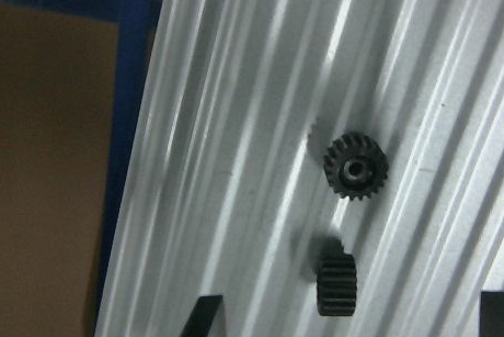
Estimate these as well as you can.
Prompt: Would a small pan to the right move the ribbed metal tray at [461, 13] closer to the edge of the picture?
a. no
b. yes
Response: a

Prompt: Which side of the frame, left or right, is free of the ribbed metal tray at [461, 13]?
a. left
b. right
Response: a

